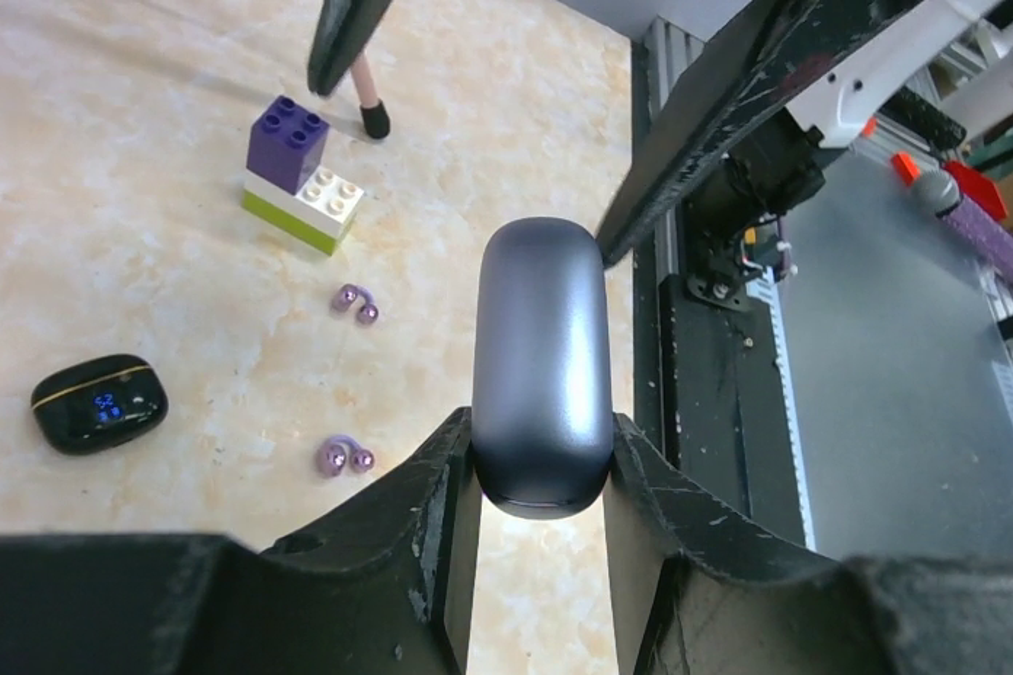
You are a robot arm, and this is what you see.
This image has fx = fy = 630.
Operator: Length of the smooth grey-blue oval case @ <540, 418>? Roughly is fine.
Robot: 6 cm
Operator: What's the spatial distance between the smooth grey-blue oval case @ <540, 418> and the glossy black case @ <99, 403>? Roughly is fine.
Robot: 29 cm
